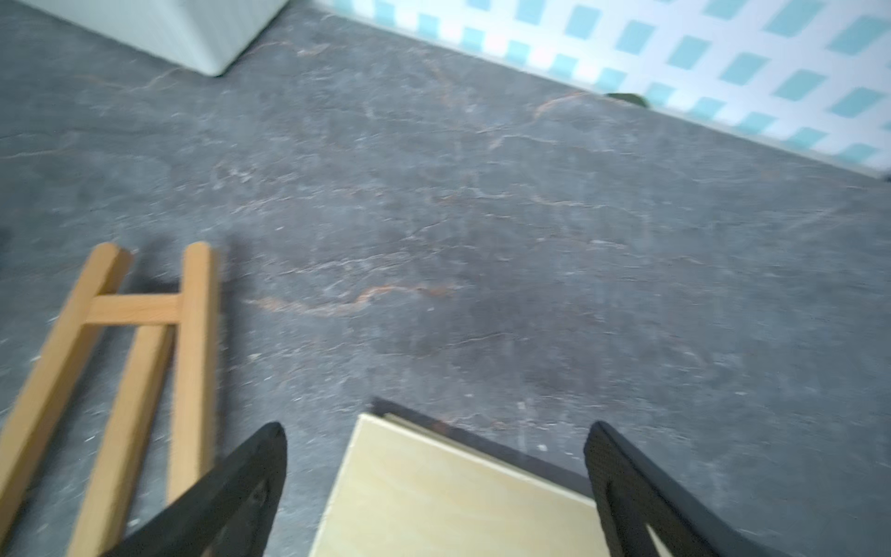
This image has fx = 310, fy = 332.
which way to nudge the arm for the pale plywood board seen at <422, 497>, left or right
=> left
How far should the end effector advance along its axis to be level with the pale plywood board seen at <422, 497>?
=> 7.0 cm
